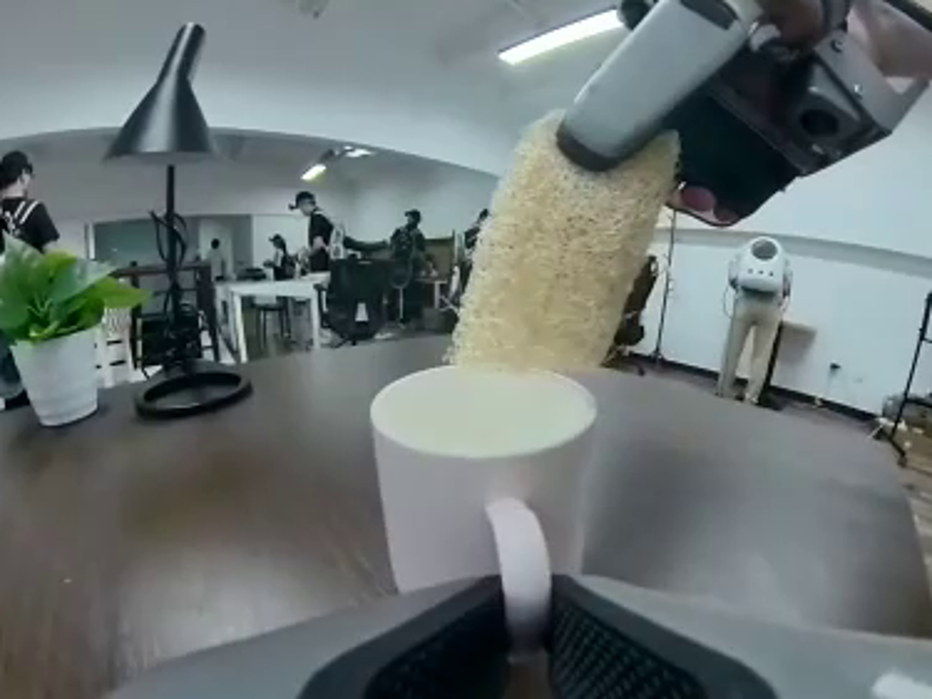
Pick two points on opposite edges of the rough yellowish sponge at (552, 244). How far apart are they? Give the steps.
Actual size ≈ 4.9 cm
Endpoints: (491, 221), (632, 275)
Apparent size = sqrt((632 - 491)^2 + (275 - 221)^2) = 151 px
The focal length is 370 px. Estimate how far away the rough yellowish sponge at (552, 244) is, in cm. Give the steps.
Depth = focal length * actual size / apparent size = 370 * 4.9 / 151 = 12.0 cm
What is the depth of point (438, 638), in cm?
7.3
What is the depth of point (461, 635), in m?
0.08
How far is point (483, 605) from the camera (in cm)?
9.1
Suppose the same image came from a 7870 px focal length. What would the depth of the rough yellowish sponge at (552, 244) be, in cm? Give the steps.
Depth = focal length * actual size / apparent size = 7870 * 4.9 / 151 = 255.4 cm
